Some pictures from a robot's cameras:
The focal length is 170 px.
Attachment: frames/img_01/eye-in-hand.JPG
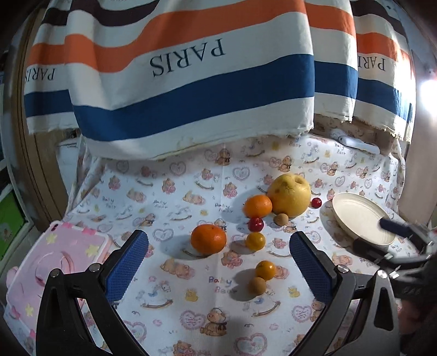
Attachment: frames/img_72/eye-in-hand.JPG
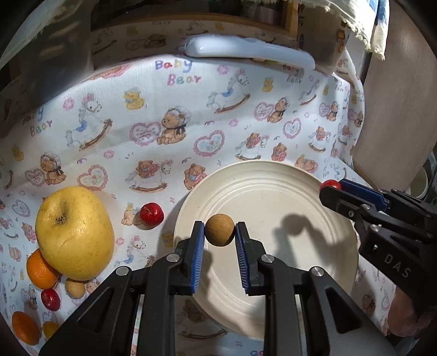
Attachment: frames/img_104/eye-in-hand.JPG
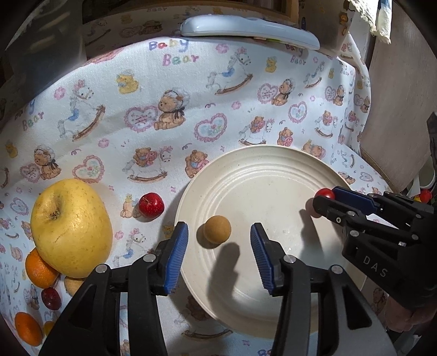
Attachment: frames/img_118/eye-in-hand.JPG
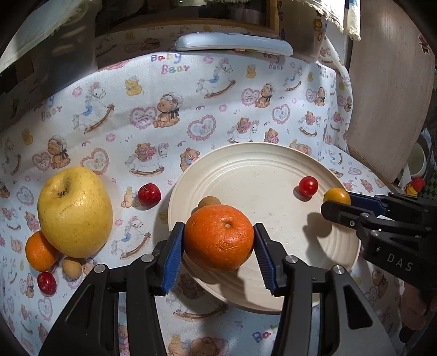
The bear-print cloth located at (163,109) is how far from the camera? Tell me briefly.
6.0 inches from the camera.

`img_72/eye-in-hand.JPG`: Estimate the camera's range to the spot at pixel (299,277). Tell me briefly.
Estimated at 2.5 inches.

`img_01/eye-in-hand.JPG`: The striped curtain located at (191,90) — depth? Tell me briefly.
Approximately 9.1 inches.

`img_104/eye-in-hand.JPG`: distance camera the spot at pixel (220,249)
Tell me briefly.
I'd estimate 5.3 inches.

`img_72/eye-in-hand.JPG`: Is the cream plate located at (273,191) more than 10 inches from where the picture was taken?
no

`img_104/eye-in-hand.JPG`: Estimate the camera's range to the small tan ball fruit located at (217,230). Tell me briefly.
5.2 inches, roughly.

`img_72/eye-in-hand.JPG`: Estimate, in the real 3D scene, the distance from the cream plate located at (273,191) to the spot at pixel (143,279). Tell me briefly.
Somewhere around 6.8 inches.

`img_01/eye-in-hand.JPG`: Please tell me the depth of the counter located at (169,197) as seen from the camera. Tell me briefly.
It's 13.8 inches away.

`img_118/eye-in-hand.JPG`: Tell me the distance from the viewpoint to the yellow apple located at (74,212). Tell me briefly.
The yellow apple located at (74,212) sits about 3.8 inches away.

